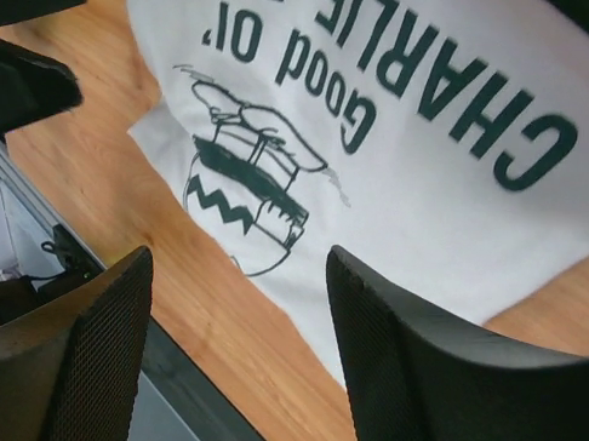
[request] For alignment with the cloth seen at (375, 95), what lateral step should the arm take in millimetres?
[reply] Right: 51 millimetres
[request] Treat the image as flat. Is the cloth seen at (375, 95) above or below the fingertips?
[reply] Above
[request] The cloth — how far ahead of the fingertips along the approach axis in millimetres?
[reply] ~62 millimetres
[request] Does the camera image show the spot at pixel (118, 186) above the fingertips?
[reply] Yes
